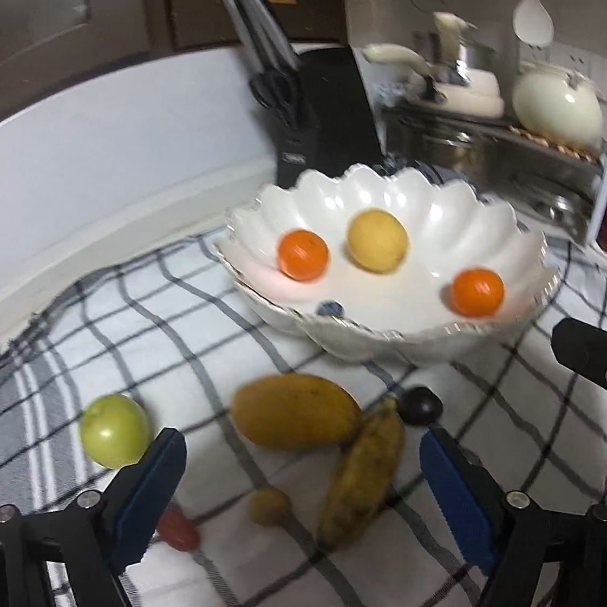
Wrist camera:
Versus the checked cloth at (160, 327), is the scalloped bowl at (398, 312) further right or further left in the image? right
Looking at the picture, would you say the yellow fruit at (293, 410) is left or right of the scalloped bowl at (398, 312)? left
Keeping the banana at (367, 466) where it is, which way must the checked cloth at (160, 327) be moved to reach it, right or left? right
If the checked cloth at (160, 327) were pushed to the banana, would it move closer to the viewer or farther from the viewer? closer
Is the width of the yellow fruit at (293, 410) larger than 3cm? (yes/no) yes
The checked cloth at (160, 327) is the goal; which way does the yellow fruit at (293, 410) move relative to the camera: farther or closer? farther
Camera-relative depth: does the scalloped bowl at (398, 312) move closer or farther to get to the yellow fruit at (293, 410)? closer
